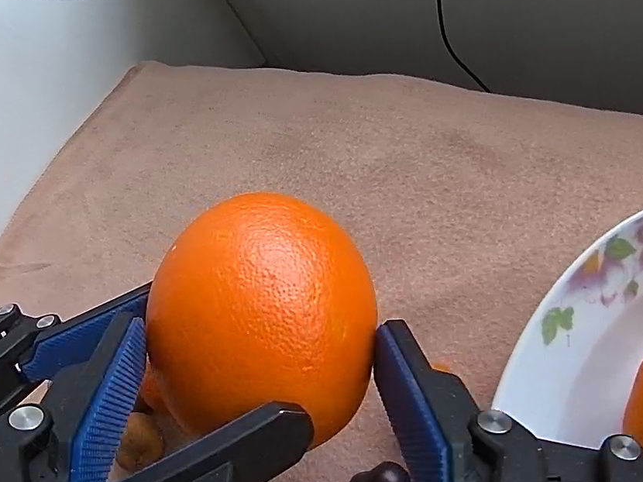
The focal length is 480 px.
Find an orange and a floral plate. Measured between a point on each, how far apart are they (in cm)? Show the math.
Orange: pixel (262, 301), depth ~ 10.4 cm
Floral plate: pixel (568, 378), depth ~ 12.7 cm
Gap in the image plane ~ 11.0 cm
Depth gap = 12.7 - 10.4 = 2.3 cm
Distance = sqrt(gap in the image plane**2 + depth gap**2) = sqrt(11.0**2 + 2.3**2) = 11.2 cm
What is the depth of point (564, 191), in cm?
18.2
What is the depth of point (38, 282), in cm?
33.5
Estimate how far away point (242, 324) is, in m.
0.103
